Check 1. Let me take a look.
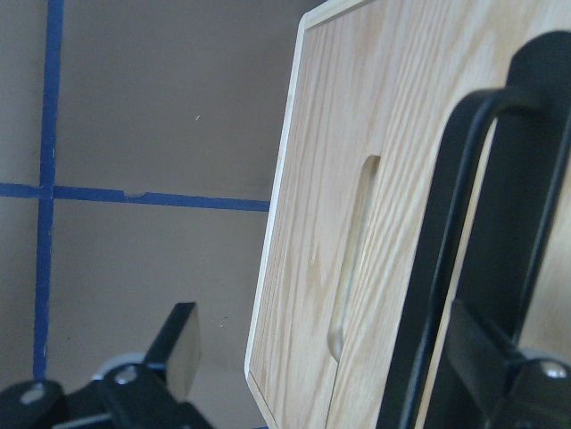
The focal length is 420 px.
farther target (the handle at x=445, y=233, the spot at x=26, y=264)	the spot at x=26, y=264
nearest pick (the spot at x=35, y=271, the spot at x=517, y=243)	the spot at x=517, y=243
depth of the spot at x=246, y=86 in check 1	0.351 metres
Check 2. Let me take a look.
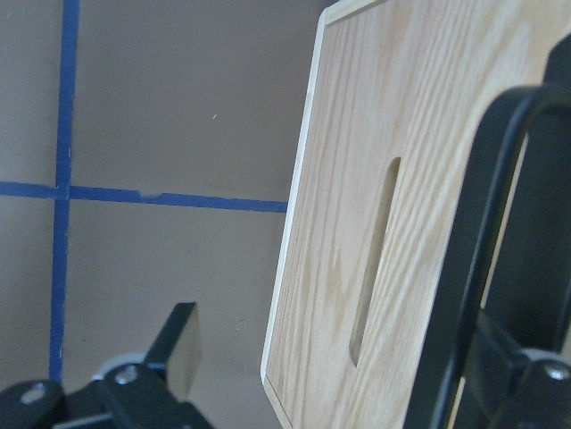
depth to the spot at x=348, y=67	0.289 metres
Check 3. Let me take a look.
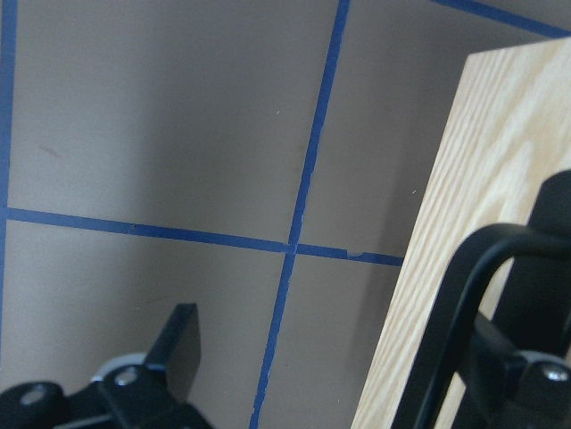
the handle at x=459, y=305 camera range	0.120 metres
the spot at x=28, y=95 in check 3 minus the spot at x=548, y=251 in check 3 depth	0.186 metres
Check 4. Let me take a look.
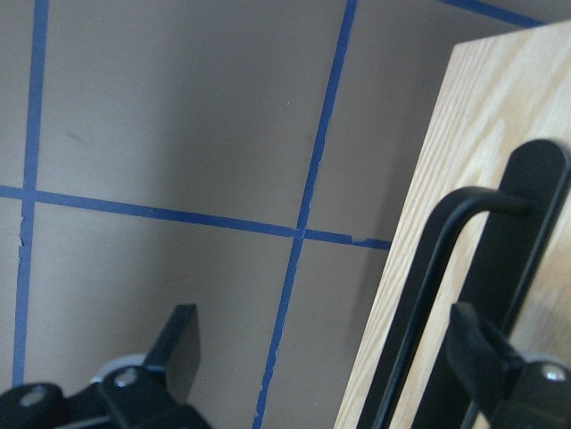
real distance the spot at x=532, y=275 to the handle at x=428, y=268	0.040 metres
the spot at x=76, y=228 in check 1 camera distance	0.327 metres
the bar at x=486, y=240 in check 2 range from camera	0.115 metres
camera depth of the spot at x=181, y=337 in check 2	0.122 metres
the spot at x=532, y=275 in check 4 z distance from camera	0.150 metres
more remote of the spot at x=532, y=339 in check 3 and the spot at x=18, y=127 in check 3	the spot at x=18, y=127 in check 3
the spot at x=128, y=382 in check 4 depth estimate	0.096 metres
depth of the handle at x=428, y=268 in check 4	0.144 metres
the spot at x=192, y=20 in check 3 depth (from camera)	0.321 metres
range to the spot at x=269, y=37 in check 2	0.335 metres
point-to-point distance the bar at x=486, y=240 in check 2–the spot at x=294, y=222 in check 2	0.245 metres
